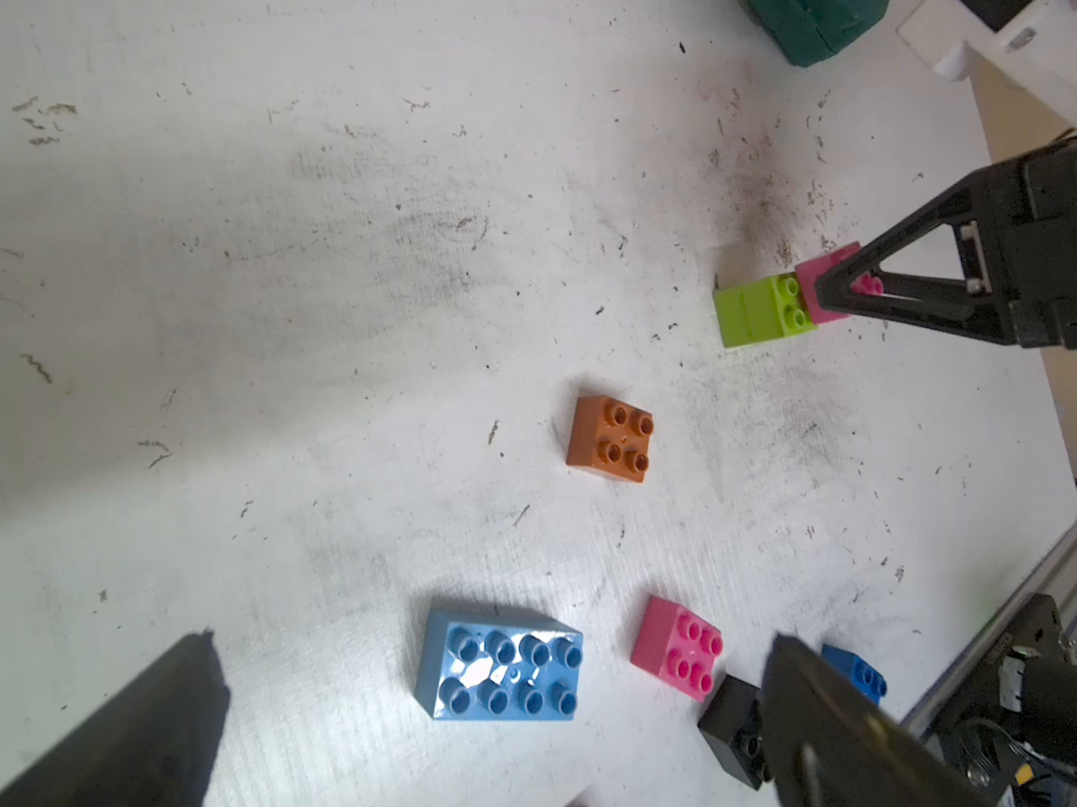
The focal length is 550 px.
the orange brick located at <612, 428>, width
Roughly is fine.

~36 millimeters.

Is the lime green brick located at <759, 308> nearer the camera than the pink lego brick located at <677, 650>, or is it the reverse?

The pink lego brick.

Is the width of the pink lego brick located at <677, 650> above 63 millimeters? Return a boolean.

False

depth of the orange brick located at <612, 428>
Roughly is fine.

~250 millimeters.

